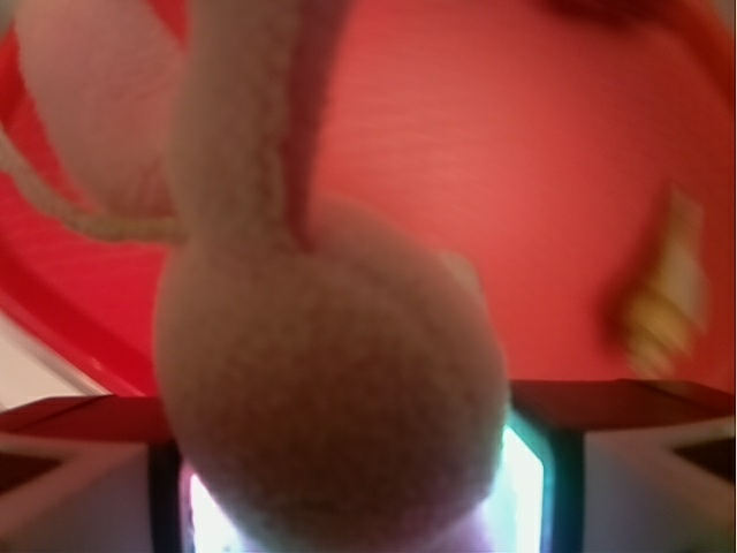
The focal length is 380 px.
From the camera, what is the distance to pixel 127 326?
8.26 inches

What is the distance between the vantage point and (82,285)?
205mm

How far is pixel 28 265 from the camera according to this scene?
201 mm

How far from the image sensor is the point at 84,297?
207 millimetres

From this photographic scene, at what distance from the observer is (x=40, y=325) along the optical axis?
7.68 inches

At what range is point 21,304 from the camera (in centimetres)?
19.5

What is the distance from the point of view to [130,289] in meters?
0.206

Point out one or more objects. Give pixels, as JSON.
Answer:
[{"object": "pink bunny", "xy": [328, 392]}, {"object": "thin loop string", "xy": [68, 207]}]

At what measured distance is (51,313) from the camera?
200 mm
